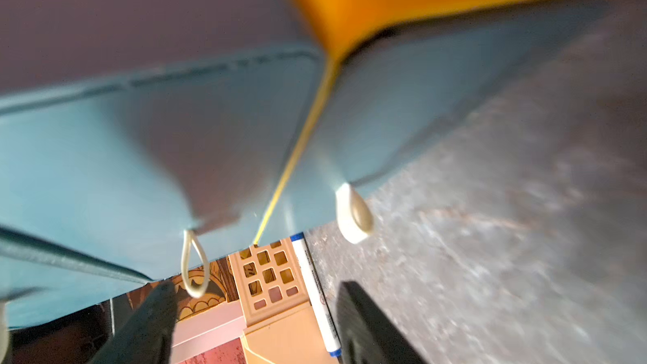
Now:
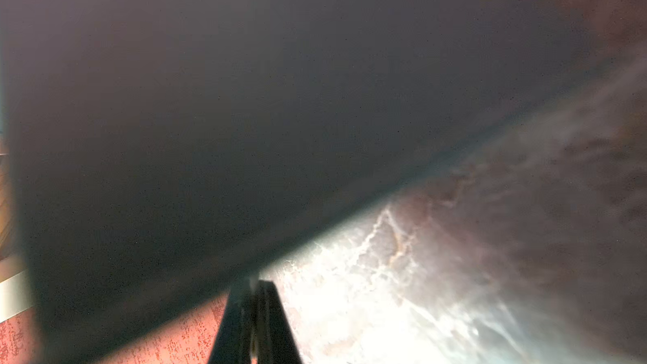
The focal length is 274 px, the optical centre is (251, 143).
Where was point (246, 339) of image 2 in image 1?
on the gripper
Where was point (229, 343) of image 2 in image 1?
on the gripper
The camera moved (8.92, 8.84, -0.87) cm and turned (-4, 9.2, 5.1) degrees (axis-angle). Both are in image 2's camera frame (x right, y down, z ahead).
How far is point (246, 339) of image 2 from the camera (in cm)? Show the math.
Same point in image 1: it moves with the camera, so can't triangulate
Depth by eye ≈ 7.5 cm
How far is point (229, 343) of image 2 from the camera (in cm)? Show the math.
Same point in image 1: it moves with the camera, so can't triangulate
Depth by eye ≈ 6.8 cm
